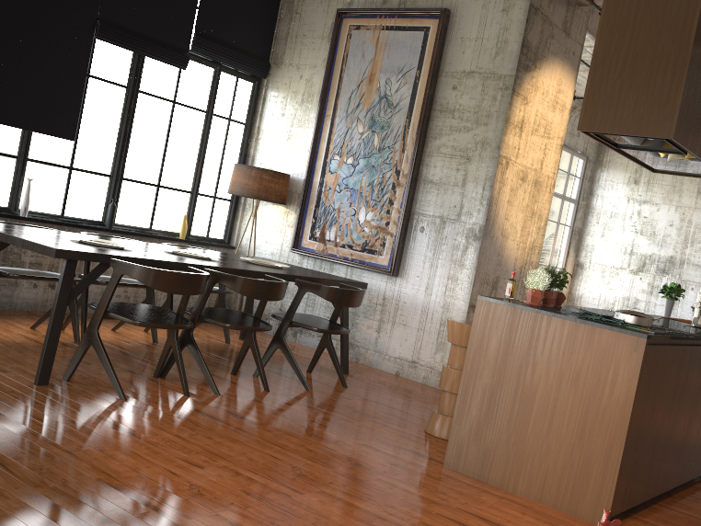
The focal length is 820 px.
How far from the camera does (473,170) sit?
8934mm

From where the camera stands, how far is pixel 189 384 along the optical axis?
6.92m

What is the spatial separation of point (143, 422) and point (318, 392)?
231 cm

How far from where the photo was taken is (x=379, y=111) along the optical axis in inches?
384

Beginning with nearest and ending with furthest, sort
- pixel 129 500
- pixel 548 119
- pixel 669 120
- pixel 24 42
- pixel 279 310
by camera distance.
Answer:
pixel 129 500, pixel 669 120, pixel 24 42, pixel 548 119, pixel 279 310

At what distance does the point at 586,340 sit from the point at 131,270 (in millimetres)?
3278

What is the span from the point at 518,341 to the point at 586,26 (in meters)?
5.74

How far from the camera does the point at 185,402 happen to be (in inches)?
248

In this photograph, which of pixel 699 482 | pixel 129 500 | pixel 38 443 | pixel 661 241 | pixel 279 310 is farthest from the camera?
pixel 661 241

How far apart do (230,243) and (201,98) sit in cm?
198

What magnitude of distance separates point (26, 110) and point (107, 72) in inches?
43.3

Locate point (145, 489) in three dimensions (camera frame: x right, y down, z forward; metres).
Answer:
(-1.07, 1.19, 4.34)

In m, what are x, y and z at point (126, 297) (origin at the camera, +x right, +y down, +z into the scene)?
(-2.67, 0.41, 9.91)

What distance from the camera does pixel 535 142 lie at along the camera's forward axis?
368 inches

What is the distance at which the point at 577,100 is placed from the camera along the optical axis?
17701 millimetres

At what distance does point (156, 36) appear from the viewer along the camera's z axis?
9.60 metres

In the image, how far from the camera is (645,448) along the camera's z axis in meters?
5.39

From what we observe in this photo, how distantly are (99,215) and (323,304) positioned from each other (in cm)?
281

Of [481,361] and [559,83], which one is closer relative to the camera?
[481,361]

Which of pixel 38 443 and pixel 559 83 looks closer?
pixel 38 443

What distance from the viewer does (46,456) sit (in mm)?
4565

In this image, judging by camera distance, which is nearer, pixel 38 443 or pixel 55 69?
pixel 38 443

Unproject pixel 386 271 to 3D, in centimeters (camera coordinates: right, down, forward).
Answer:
(42, 10, 938)
